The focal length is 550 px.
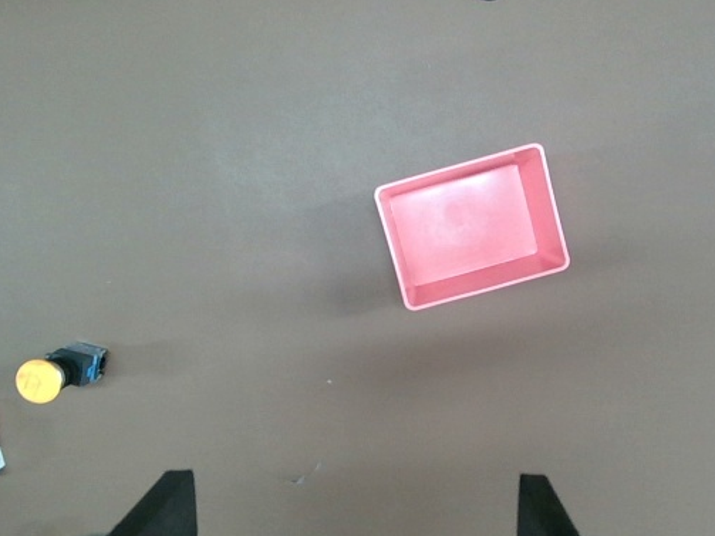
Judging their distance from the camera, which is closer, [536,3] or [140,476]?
[536,3]

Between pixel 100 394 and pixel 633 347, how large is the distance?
0.538 m

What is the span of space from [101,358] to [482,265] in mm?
384

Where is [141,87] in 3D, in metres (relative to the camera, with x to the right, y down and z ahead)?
(-0.201, -0.169, 0.534)

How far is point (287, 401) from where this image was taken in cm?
55.6

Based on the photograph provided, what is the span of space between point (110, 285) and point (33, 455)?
0.663 feet

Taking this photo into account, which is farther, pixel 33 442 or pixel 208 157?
pixel 33 442

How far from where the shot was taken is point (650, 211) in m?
0.509

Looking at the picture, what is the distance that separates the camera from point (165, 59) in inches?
20.87

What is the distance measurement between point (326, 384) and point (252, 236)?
0.163 m

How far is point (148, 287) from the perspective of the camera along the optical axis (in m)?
0.555

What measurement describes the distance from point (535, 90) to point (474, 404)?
30.9 cm

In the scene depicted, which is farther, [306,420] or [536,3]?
[306,420]

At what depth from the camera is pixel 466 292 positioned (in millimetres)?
466

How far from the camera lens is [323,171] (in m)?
0.530

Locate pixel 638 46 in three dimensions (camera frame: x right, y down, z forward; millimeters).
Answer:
(260, -206, 495)

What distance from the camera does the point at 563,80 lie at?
0.503m

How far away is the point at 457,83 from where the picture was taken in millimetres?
511

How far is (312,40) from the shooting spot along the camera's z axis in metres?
0.518

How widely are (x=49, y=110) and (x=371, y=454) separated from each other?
45.6 centimetres

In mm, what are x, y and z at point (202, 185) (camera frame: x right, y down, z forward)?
(-147, -78, 540)
